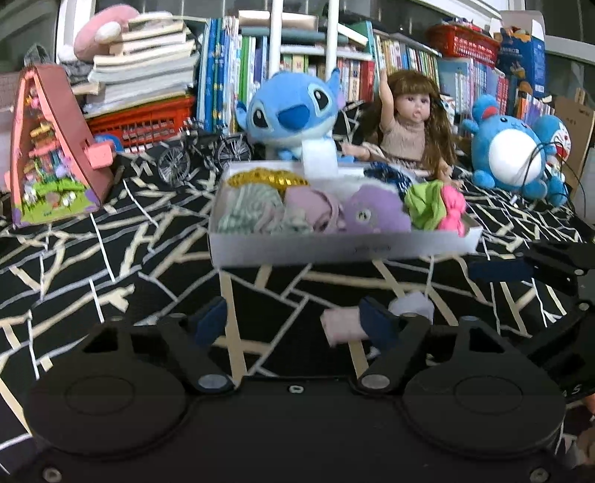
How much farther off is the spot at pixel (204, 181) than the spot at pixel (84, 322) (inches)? approx. 10.3 in
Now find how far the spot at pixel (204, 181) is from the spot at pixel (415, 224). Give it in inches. approx. 12.7 in
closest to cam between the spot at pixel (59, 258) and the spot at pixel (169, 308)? the spot at pixel (169, 308)
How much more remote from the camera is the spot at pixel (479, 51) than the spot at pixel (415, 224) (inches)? approx. 8.5 in
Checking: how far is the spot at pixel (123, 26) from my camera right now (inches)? approx. 12.9 in
